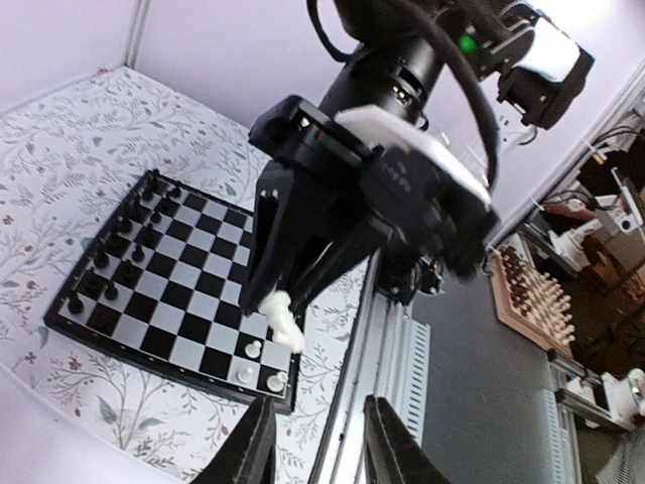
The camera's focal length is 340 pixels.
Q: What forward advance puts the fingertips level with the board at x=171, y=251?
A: Approx. 11.4in.
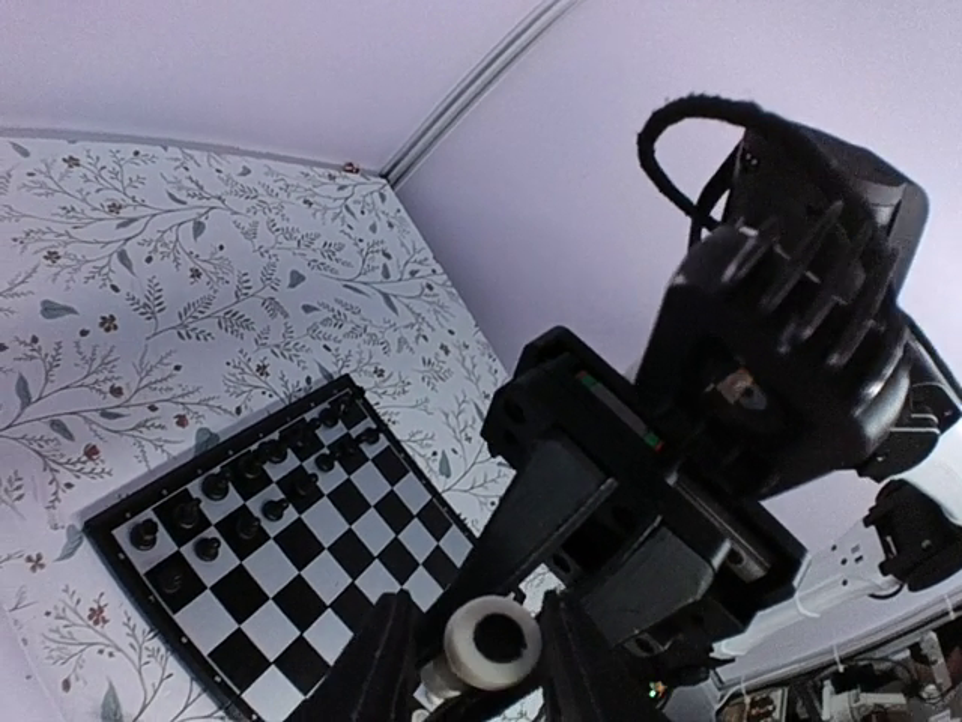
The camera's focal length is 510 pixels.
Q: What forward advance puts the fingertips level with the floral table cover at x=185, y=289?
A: Approx. 12.9in.
